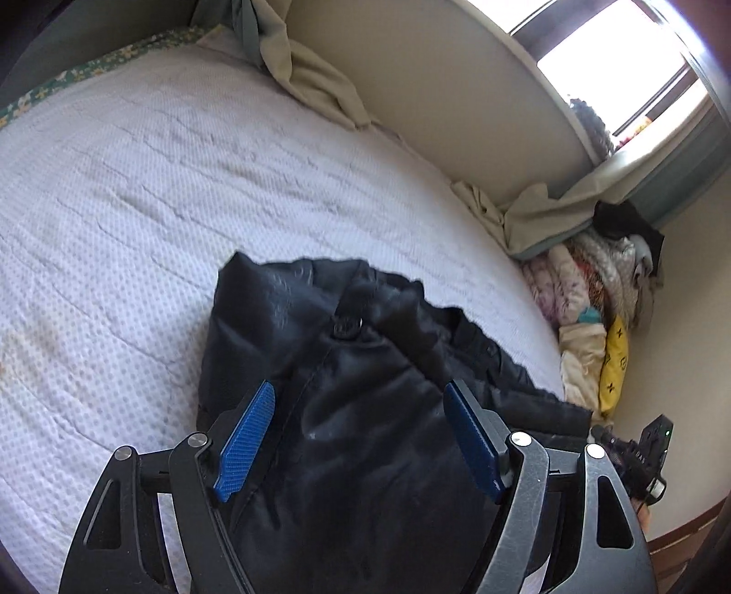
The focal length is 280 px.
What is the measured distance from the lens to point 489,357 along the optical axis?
37.1cm

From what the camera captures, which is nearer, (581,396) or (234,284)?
(234,284)

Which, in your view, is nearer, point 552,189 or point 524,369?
point 524,369

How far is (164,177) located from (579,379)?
1.00 meters

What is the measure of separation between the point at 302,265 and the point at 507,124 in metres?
0.89

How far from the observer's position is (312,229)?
33.7 cm

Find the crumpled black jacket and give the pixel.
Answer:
[366, 389]

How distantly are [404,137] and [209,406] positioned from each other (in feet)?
2.96

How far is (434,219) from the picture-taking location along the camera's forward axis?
572mm

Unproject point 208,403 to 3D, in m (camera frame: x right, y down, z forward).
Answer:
(-0.084, 0.051, 0.137)

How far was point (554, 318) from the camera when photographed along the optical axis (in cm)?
73.3

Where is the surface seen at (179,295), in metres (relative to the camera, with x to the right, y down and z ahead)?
(-0.142, -0.013, 0.192)

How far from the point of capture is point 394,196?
0.51 metres

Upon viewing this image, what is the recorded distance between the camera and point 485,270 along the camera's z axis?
60.3 cm

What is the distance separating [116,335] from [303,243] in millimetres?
225

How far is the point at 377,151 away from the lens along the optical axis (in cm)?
58.7

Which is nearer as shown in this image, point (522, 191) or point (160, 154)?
point (160, 154)

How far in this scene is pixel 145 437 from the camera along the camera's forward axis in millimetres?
126
